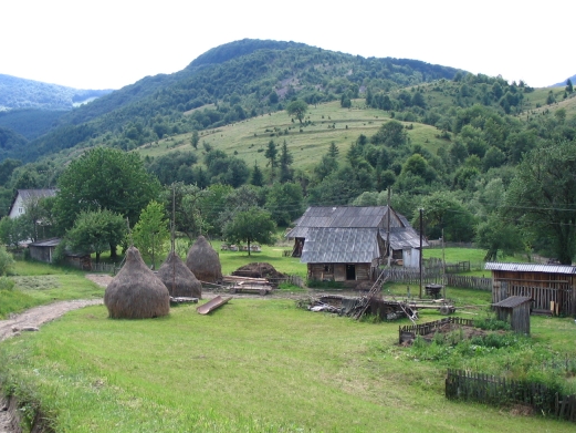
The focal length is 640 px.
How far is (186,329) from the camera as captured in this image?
29.7m

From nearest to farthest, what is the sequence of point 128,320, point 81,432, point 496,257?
point 81,432
point 128,320
point 496,257

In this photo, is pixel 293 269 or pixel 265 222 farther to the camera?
pixel 265 222

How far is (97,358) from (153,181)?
161 ft

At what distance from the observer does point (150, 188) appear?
63.4 meters

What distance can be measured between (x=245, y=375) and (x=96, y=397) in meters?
6.13

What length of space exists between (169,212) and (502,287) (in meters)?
42.7

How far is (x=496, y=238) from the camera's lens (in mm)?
48500

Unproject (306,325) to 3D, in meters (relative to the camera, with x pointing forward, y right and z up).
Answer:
(32.24, 0.94, -5.46)

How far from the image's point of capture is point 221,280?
46.9 metres

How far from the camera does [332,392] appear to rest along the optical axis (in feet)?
59.8

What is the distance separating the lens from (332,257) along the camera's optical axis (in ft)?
153

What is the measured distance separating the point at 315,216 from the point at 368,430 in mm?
48586

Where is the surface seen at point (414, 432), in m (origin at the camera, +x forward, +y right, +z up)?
(14.88, 2.93, -5.01)

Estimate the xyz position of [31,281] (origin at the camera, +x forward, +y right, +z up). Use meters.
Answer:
(46.78, -18.82, -4.79)

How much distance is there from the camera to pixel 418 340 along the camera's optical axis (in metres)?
25.5

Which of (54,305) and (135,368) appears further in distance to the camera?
(54,305)

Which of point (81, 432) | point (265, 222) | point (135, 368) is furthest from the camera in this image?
point (265, 222)

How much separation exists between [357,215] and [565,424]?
40.1 metres

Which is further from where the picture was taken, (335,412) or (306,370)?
(306,370)

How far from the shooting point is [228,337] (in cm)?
2815

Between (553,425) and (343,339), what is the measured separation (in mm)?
11783

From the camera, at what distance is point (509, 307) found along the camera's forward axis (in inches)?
1114
